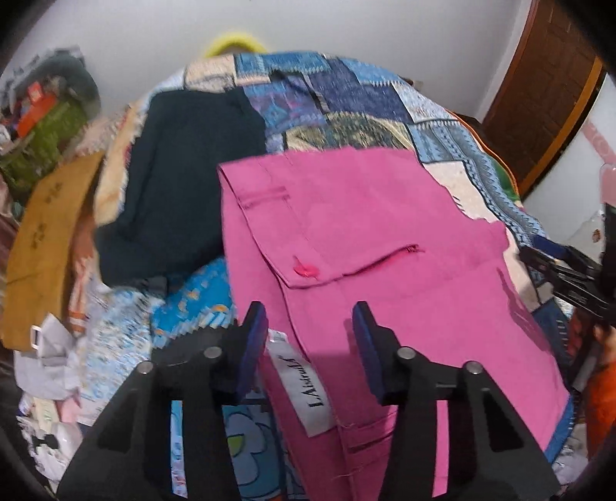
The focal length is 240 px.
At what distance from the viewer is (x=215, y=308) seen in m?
0.176

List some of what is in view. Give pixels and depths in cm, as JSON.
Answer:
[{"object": "pink pants", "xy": [370, 247], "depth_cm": 19.7}]

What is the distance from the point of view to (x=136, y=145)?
259 millimetres

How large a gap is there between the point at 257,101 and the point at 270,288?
0.473 metres

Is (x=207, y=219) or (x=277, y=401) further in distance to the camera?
(x=207, y=219)

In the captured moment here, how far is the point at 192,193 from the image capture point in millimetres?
247

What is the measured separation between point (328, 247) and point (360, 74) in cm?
54.0

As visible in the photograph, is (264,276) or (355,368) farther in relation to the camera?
(264,276)

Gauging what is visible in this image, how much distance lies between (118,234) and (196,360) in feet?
0.849

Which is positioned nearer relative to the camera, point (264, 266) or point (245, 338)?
point (245, 338)

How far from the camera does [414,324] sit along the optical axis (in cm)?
15.5

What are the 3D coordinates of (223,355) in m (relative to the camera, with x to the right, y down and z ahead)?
(-0.030, 0.037, 0.072)

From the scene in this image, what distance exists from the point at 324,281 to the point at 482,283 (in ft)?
0.594

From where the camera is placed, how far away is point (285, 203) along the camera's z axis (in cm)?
21.8

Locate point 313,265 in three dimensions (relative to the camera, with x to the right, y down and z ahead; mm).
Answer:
(3, 12, 171)

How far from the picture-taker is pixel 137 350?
20.8 centimetres

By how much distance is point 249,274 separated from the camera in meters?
0.159

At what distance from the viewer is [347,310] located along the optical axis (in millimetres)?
148
